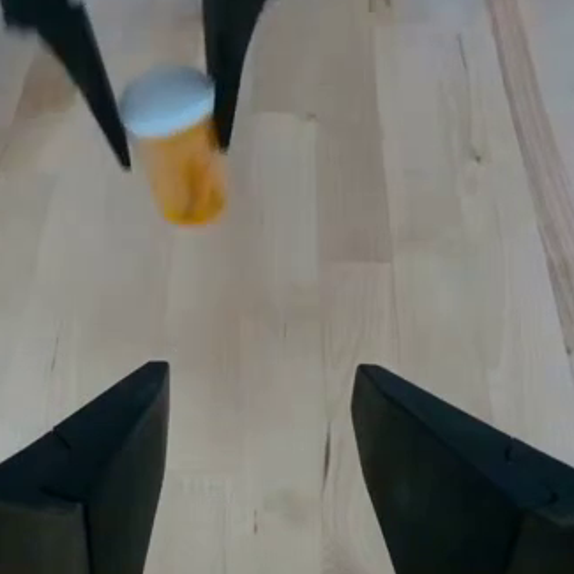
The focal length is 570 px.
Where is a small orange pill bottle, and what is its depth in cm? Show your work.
Location: (179, 147)
Edge pixels: (162, 68), (181, 223)
Apparent size = √((181 - 162)² + (223 - 68)²) = 156 px
True size ≈ 7.1 cm
Distance from the camera = focal length · true size / apparent size = 570 · 7.1 / 156 = 25.9 cm
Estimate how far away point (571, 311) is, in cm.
33.7
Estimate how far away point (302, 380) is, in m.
0.332
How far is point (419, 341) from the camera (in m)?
0.337
